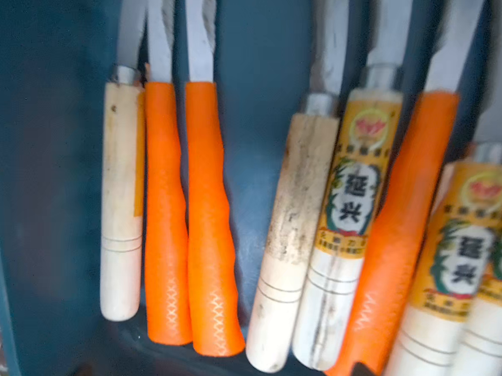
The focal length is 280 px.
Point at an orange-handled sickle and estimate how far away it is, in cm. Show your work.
Position in the image: (211, 249)
Endpoints: (191, 82), (220, 356)
Size in pixels = √((220 − 191)² + (356 − 82)²) = 276 px
Real size ≈ 14.4 cm
Depth = focal length × real size / size in pixels = 280 × 14.4 / 276 = 14.6 cm
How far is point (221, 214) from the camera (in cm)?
15.6
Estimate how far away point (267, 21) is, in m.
0.13
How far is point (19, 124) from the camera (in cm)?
12.0
